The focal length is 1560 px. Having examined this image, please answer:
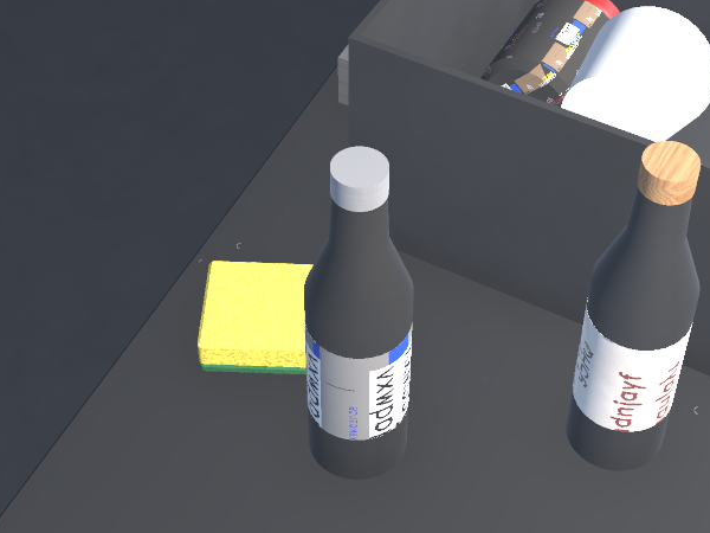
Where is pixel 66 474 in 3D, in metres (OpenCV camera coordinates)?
(-0.171, 0.124, 0.936)

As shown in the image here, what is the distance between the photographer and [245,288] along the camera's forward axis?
100.0cm

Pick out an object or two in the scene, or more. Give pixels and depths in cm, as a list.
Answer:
- bottle (357, 327): 83.0 cm
- cup (645, 74): 98.5 cm

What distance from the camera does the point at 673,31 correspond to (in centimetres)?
102.3

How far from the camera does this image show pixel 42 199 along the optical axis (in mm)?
2252

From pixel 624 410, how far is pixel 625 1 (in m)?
0.423

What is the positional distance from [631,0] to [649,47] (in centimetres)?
20.1

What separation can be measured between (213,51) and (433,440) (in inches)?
63.31

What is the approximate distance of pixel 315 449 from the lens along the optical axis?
934 mm

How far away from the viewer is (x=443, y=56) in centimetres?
109.8

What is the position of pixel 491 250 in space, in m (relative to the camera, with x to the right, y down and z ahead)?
(0.089, -0.010, 1.010)

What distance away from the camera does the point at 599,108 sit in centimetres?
99.0

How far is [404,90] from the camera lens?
37.45 inches

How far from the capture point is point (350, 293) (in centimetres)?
82.0
